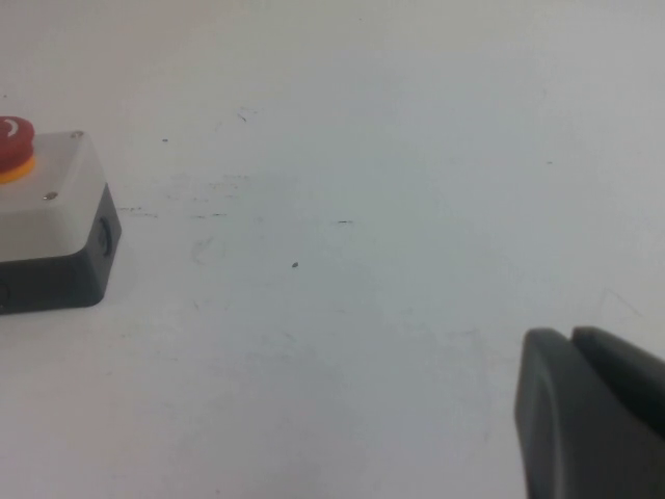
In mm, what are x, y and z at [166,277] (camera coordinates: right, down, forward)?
(-87, 11, 347)

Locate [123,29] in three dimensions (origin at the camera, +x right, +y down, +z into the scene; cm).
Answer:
(-20.6, -23.4, 65.1)

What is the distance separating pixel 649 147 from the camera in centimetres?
41.5

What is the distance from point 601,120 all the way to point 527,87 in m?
0.069

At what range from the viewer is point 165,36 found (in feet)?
2.057

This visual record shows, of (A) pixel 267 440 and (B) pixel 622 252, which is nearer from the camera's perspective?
(A) pixel 267 440

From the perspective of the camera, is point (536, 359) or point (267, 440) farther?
point (267, 440)

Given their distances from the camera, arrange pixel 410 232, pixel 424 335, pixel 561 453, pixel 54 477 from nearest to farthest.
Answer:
1. pixel 561 453
2. pixel 54 477
3. pixel 424 335
4. pixel 410 232

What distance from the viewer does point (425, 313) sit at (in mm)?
312

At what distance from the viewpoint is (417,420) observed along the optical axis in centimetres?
26.5

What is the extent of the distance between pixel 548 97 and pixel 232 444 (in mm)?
359

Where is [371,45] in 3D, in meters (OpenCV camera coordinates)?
(0.043, -0.194, 0.579)

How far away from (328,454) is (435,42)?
433mm

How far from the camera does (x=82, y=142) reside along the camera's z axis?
0.328m

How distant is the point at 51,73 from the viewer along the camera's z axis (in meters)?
0.575

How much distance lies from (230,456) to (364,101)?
31.8 cm

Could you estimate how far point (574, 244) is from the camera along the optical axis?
34.4cm

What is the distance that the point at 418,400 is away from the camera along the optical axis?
273 mm

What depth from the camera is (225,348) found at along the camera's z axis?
0.995 feet

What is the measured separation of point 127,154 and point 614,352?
41.2cm

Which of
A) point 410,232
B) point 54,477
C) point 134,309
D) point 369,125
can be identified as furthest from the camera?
point 369,125

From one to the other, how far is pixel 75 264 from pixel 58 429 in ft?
0.267

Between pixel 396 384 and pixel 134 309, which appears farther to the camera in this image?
pixel 134 309
